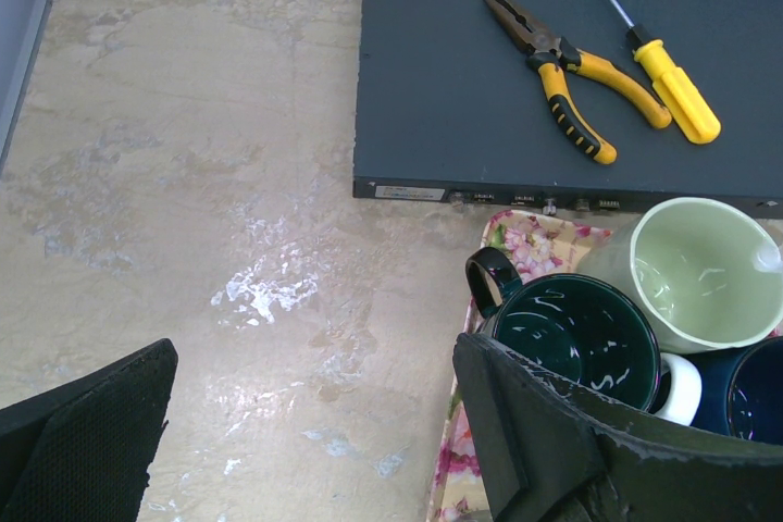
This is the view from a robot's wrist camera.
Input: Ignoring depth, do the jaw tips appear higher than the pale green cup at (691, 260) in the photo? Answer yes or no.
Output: no
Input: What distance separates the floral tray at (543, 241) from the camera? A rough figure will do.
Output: 14 inches
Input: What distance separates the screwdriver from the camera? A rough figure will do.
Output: 12 inches
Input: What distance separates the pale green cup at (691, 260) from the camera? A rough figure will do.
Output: 12 inches
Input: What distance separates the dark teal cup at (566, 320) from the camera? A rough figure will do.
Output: 12 inches
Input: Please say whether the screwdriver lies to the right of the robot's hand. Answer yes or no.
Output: yes
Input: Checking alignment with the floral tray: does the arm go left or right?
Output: right
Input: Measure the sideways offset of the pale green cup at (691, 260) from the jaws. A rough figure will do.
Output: 9 inches to the right
